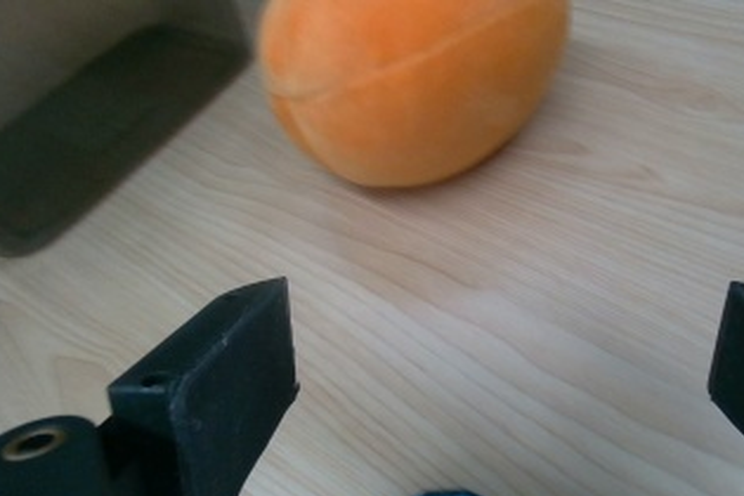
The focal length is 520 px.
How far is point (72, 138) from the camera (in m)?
0.318
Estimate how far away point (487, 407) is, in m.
0.193
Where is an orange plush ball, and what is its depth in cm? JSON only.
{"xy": [412, 81], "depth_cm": 18.2}
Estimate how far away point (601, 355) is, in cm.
19.8
